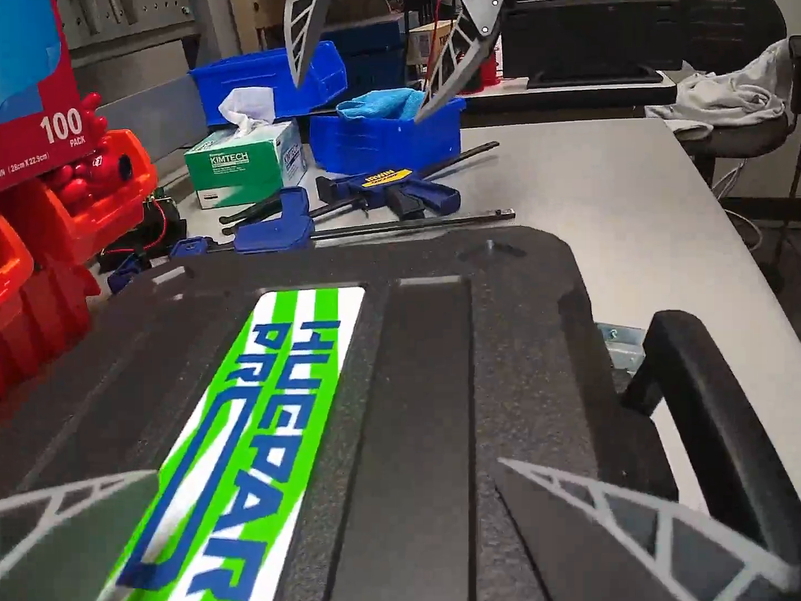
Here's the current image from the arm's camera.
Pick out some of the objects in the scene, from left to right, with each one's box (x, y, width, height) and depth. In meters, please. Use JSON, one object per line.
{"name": "blue plastic bin", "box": [191, 40, 157, 87], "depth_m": 0.670}
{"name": "blue plastic bin", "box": [309, 98, 157, 76], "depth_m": 0.670}
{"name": "blue cloth", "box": [337, 88, 87, 32], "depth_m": 0.677}

